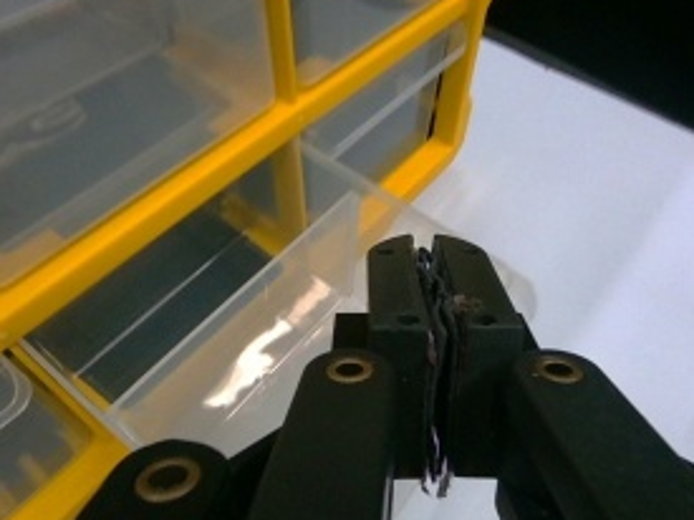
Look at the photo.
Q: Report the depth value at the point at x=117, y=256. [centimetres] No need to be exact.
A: 17 cm
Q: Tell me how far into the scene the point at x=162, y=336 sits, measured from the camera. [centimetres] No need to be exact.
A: 26 cm
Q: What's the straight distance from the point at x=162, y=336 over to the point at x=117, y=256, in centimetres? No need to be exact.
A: 9 cm
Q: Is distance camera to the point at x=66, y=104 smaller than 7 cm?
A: no
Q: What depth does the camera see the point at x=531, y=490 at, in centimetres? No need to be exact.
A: 7 cm
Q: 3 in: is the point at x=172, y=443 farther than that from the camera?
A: no
